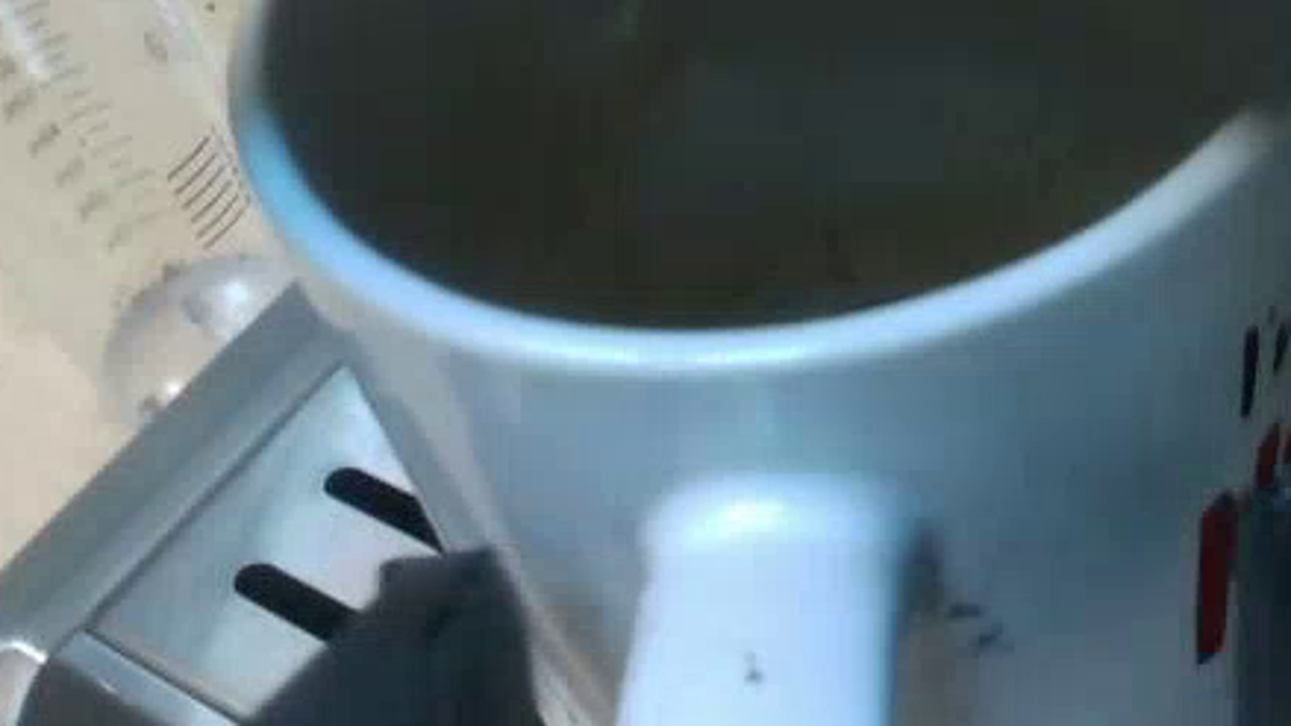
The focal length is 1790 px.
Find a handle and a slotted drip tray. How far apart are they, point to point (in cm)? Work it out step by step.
Handle: at (763, 701), depth ≈ 10.2 cm
Slotted drip tray: at (174, 554), depth ≈ 22.1 cm
Difference in the image plane ≈ 8.0 cm
Depth difference = 22.1 - 10.2 = 11.9 cm
Distance = √(difference in the image plane² + depth difference²) = √(8.0² + 11.9²) = 14.3 cm
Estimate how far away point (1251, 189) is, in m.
0.120
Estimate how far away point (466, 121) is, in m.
0.160
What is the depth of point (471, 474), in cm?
13.0
